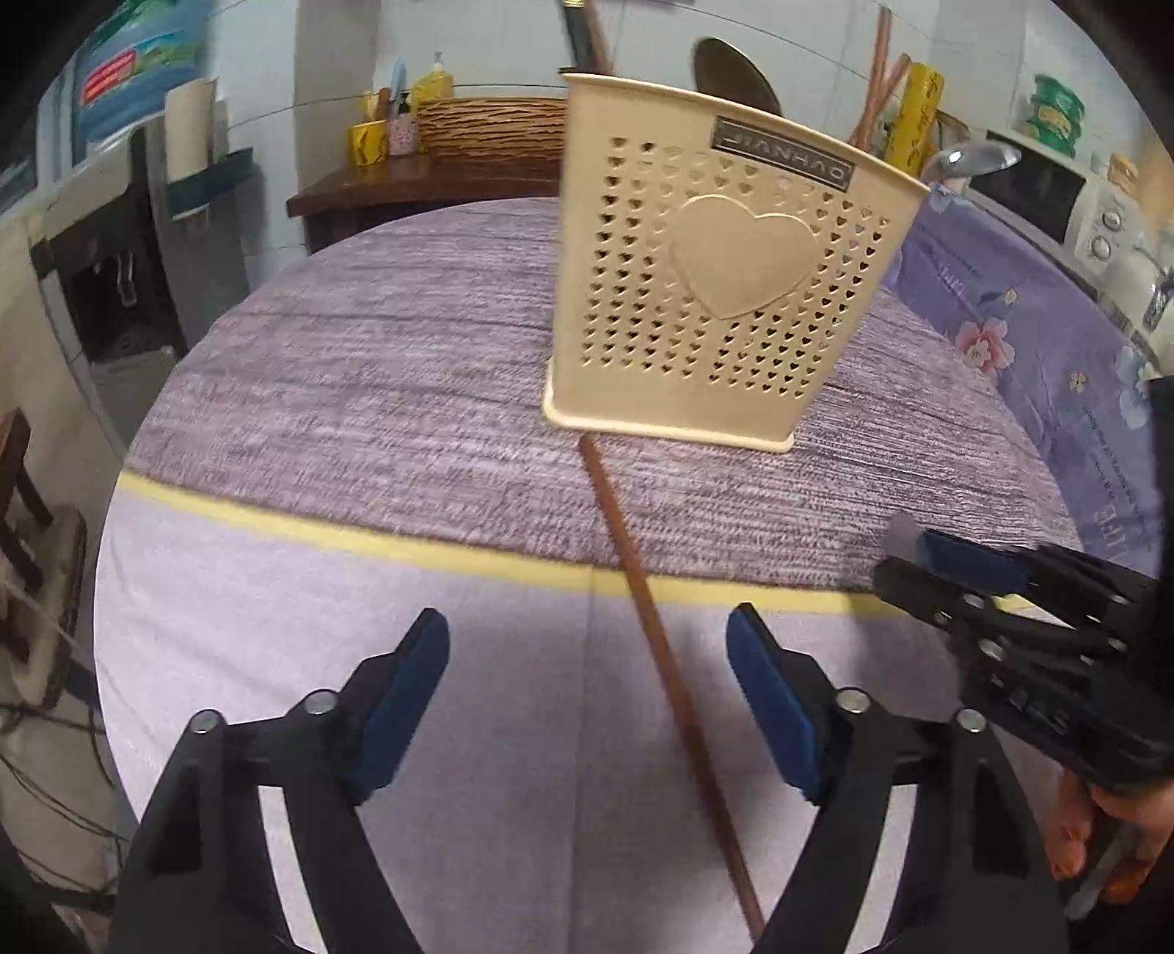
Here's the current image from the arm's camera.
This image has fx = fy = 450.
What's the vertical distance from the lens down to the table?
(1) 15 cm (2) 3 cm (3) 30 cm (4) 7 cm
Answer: 1
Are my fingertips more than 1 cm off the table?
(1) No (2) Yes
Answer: 2
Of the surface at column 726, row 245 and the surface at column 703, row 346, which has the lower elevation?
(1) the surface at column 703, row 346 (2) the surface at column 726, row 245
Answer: 1
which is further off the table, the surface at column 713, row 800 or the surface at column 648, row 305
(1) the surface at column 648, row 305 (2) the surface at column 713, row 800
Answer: 1
